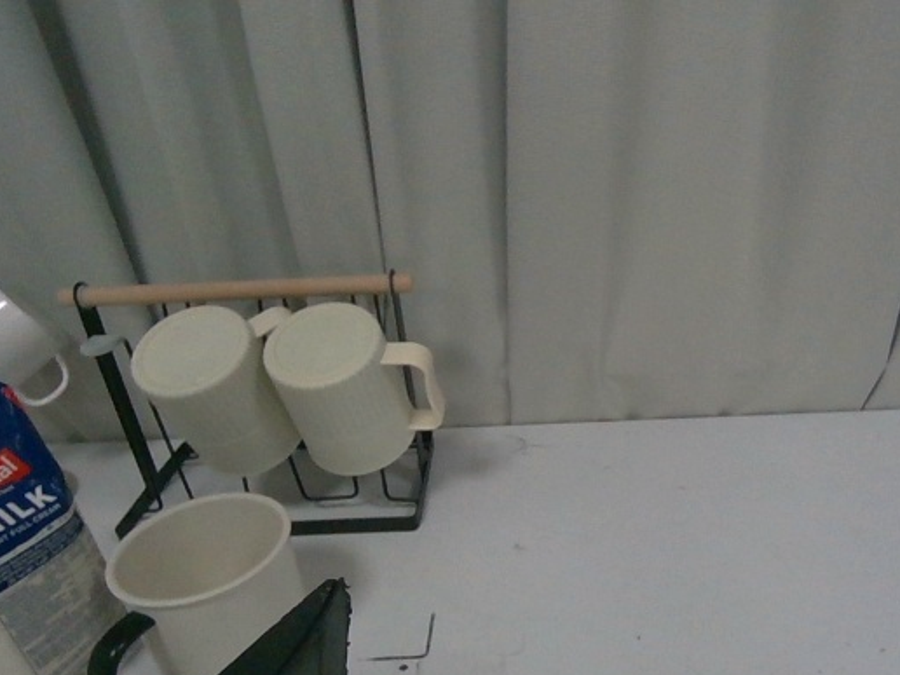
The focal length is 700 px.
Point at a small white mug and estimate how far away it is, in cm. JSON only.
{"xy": [196, 367], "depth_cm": 42.4}
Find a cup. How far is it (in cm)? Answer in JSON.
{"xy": [236, 550], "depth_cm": 42.8}
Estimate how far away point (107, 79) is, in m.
0.467
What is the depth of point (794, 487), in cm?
56.9
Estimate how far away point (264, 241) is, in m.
0.532
